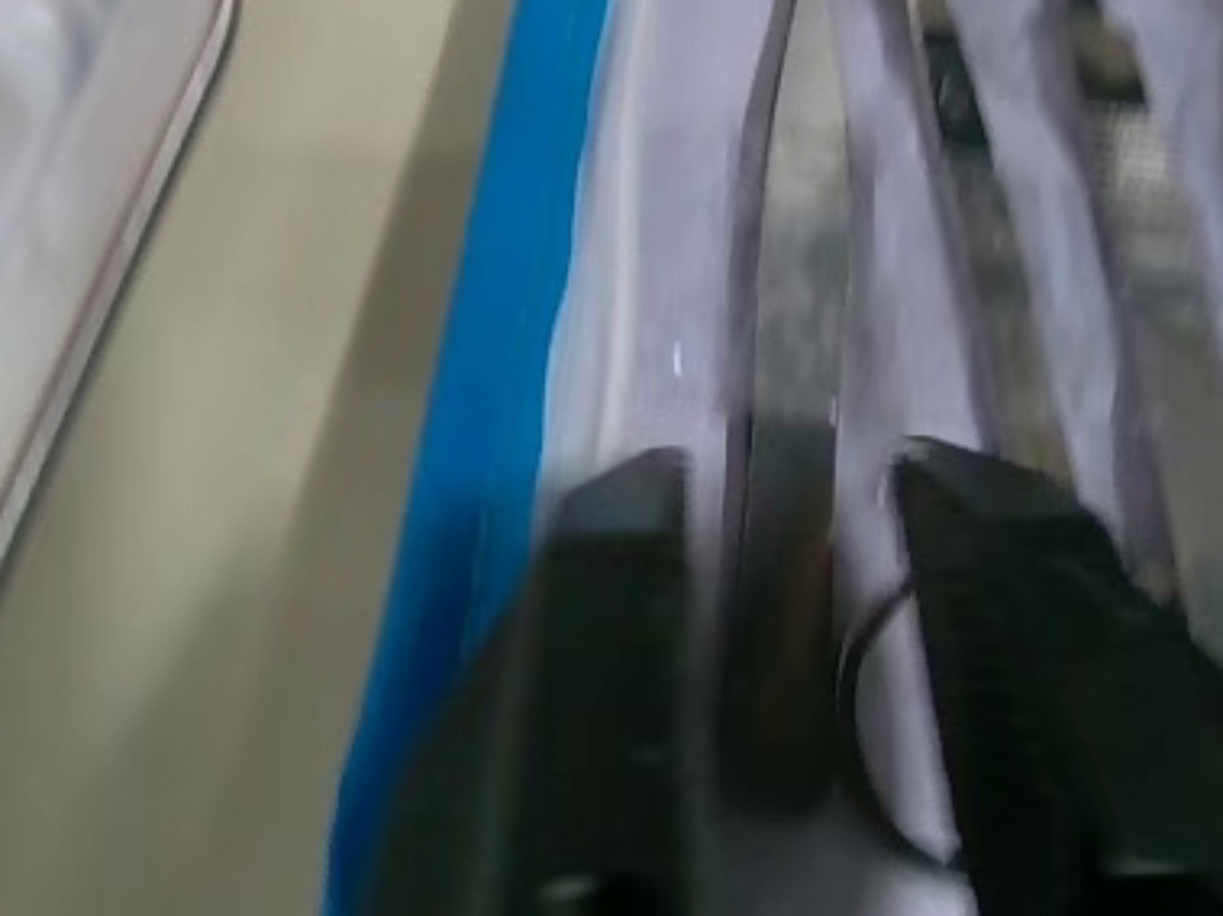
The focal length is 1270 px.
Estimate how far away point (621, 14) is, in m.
0.149
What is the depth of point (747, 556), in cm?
11.0
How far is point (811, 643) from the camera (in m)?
0.105
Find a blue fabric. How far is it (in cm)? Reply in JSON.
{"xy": [459, 566], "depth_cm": 10.5}
